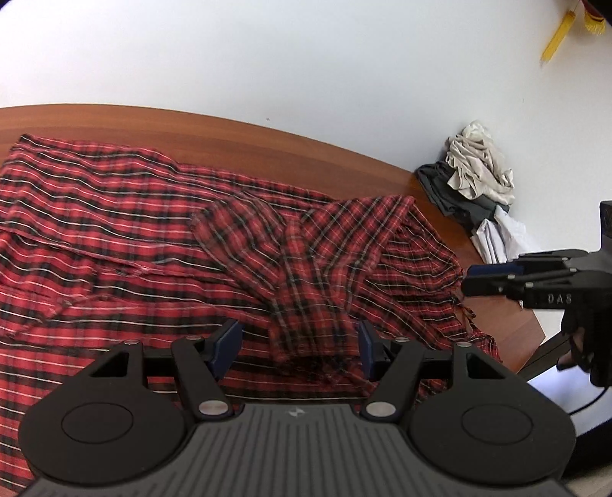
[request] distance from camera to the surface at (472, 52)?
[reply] 53.6 centimetres.
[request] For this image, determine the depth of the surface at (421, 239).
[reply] 52.8 centimetres.
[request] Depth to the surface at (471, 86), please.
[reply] 63.6 centimetres.
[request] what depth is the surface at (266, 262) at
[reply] 33.5 centimetres.
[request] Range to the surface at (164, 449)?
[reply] 4.4 centimetres.
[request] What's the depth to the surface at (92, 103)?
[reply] 39.2 centimetres.
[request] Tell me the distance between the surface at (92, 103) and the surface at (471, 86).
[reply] 96.7 centimetres.
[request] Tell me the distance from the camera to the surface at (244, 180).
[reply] 43.1 centimetres.
